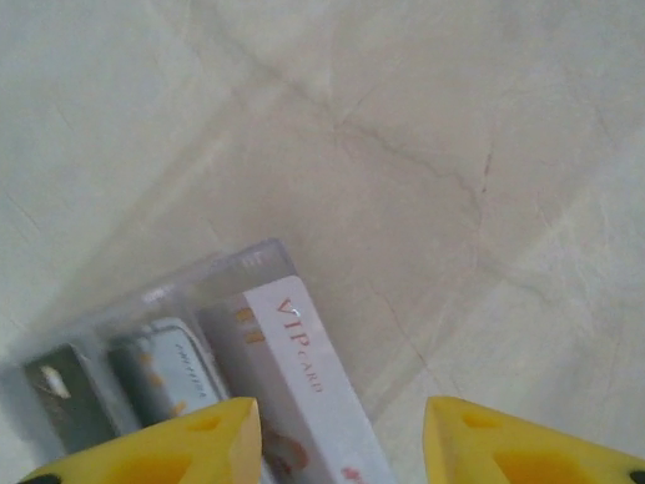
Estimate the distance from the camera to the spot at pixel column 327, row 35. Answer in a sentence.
It's roughly 0.202m from the lens.
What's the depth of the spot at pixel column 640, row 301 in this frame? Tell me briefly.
Estimated at 0.222m.
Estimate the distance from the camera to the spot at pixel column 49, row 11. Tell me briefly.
0.191m or so.
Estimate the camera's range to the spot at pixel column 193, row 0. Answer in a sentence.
The camera is 0.196m from the spot at pixel column 193, row 0.
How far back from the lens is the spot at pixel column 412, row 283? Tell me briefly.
Maybe 0.210m.
